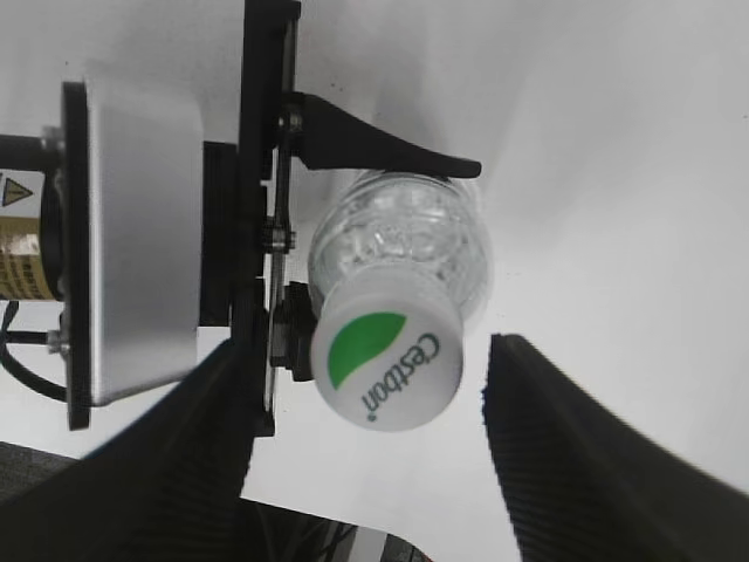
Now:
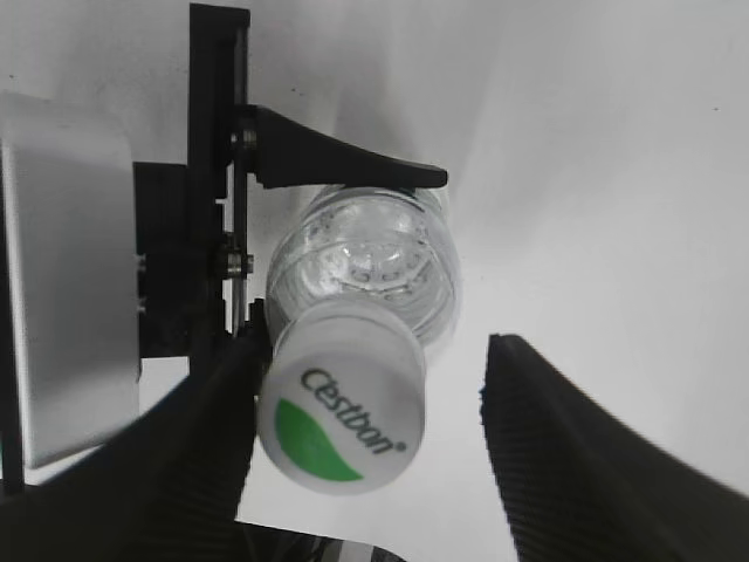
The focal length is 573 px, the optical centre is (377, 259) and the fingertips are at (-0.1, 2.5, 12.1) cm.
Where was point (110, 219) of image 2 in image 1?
[182, 178]
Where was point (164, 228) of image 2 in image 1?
[217, 202]
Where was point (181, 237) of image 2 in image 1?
[231, 210]
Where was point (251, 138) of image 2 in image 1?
[297, 122]
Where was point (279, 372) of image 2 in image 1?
[331, 321]
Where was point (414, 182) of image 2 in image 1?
[449, 171]
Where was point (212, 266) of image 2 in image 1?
[258, 239]
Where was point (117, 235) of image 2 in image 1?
[187, 195]
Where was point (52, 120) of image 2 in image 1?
[134, 84]
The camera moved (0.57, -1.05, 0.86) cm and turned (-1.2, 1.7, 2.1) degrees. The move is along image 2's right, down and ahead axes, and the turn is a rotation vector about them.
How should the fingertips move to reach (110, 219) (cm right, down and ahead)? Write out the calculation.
In image 1: (182, 178)
Lens distortion: small
Without the rotation = (182, 178) rotated by (1.2, -1.7, -2.1) degrees = (159, 172)
Parallax in x = 159 - 110 = 49 px
Pixels from centre = 159 - 377 = -218 px
Depth = (focal length × move right - pixels from centre × move ahead) / parallax = (573 × 0.57 - (-218) × 0.86) / 49 = (326.61 - (-187.48)) / 49 = 514.09 / 49 = 10.5 cm
Right of the camera = (x - centre x) × depth / focal length = (110 - 377) × 10.5 / 573 = -4.9 cm
Down from the camera = (y - centre y) × depth / focal length = (219 - 259) × 10.5 / 573 = -0.7 cm
From the fingertips = (right, down, depth) - fingertips = (-4.9, -0.7, 10.5) - (-0.1, 2.5, 12.1) = (-4.8, -3.2, -1.6) cm
Between the fingers? no
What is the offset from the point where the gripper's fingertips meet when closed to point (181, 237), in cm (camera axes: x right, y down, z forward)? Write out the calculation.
In image 1: (231, 210)
Lens distortion: small
Without the rotation = (231, 210) rotated by (1.2, -1.7, -2.1) degrees = (211, 203)
Parallax in y = 203 - 237 = -34 px
Pixels from centre = 203 - 259 = -56 px
Depth = (focal length × move down - pixels from centre × move ahead) / parallax = (573 × (-1.05) - (-56) × 0.86) / (-34) = (-601.65 - (-48.16)) / (-34) = -553.49 / (-34) = 16.3 cm
Right of the camera = (x - centre x) × depth / focal length = (181 - 377) × 16.3 / 573 = -5.6 cm
Down from the camera = (y - centre y) × depth / focal length = (237 - 259) × 16.3 / 573 = -0.6 cm
From the fingertips = (right, down, depth) - fingertips = (-5.6, -0.6, 16.3) - (-0.1, 2.5, 12.1) = (-5.5, -3.1, 4.2) cm
Between the fingers? no
